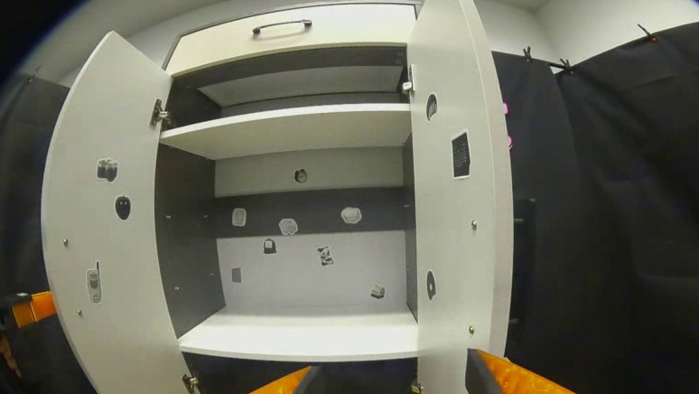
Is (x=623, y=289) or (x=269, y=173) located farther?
(x=623, y=289)

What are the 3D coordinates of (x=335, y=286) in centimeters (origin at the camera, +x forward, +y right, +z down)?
(28.7, -1.6, 10.5)

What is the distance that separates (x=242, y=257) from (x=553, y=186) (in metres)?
0.715

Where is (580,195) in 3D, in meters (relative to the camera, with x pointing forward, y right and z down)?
(0.577, 0.590, -0.033)

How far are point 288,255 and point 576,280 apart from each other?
726 mm

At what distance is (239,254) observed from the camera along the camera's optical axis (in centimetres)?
29.0

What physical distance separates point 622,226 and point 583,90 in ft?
1.482

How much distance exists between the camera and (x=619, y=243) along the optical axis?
0.510m

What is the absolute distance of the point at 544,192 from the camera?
2.017 ft

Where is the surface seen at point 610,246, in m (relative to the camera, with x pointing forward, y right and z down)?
(0.524, 0.684, 0.113)

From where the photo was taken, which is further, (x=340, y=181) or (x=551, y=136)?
(x=551, y=136)

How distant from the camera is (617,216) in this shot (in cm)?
52.2

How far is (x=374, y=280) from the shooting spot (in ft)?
0.940

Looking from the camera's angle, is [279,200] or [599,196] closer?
[279,200]

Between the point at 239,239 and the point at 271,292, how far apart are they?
0.073 m

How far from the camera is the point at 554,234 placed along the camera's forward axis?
1.952 feet

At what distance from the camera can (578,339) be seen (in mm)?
521

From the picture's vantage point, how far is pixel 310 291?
287mm

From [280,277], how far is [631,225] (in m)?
0.852

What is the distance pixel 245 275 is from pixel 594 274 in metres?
0.807

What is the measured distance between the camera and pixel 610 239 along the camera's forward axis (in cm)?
52.5
